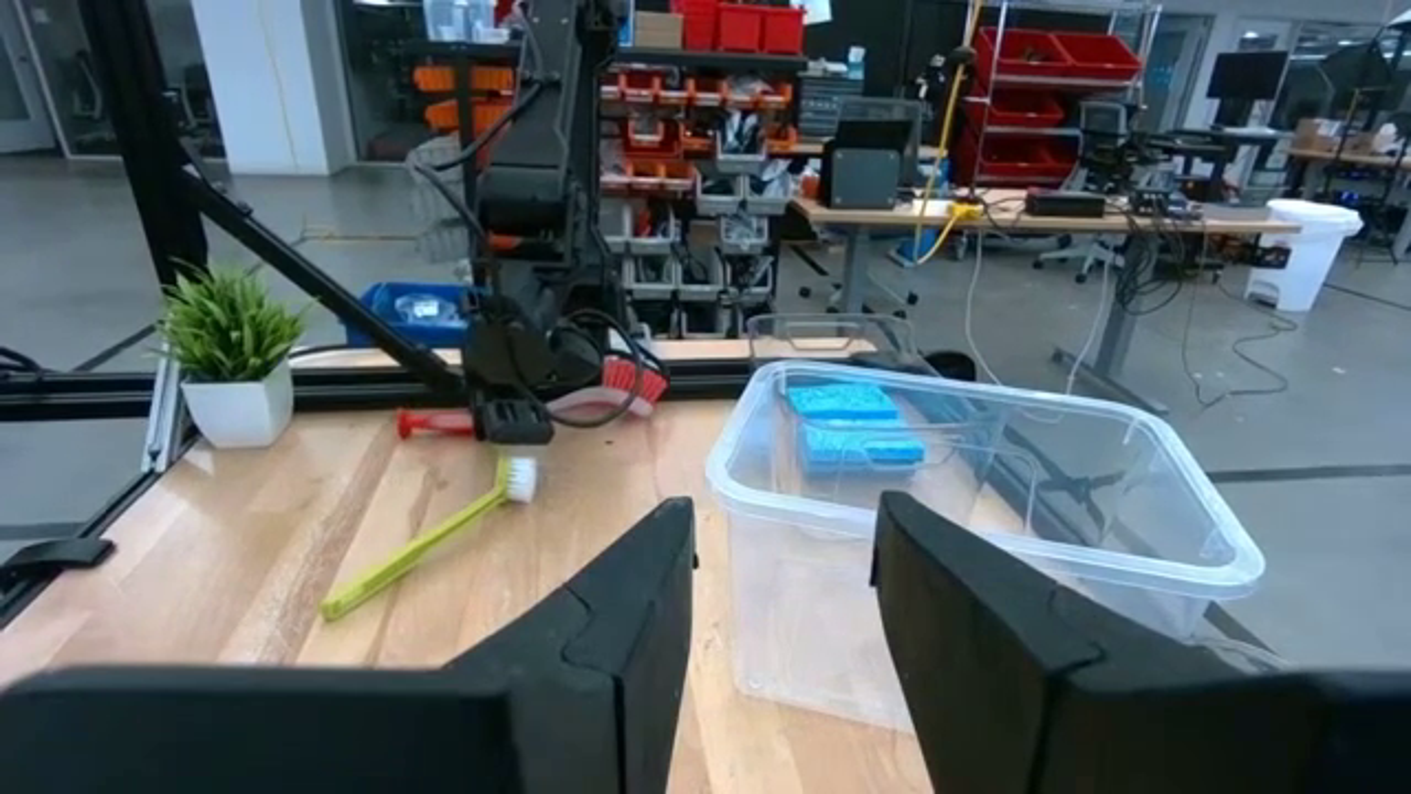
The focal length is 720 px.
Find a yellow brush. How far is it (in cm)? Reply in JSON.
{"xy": [516, 470], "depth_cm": 58.1}
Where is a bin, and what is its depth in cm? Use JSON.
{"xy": [1290, 285], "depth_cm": 382.8}
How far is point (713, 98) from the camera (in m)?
2.184
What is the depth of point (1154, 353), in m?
3.422
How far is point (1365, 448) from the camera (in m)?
2.610
